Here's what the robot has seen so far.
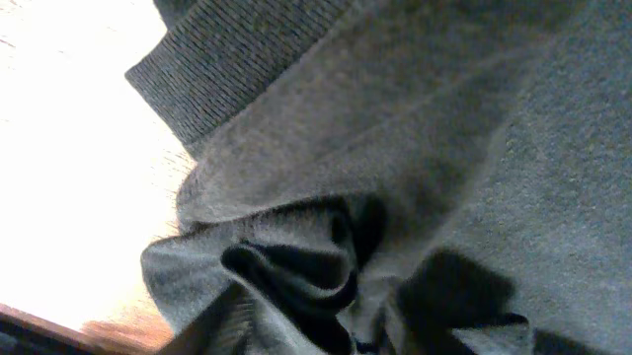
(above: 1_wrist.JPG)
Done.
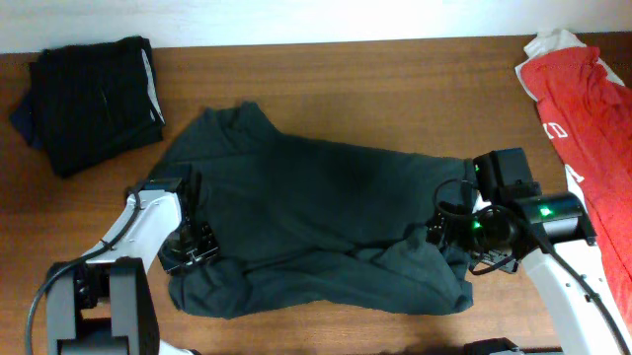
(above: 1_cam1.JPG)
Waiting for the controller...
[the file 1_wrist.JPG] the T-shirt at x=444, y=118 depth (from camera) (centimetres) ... 7.6
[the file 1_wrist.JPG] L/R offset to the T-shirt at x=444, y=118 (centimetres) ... 3.1 right
